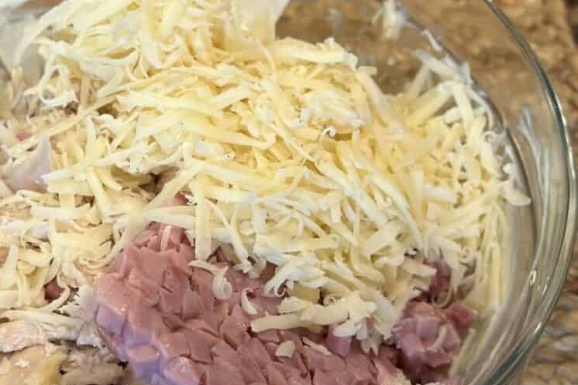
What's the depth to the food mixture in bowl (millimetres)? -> roughly 445 mm
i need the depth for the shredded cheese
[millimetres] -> roughly 464 mm
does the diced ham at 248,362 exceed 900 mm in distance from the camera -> no
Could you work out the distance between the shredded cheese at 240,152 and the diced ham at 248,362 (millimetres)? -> roughly 68 mm
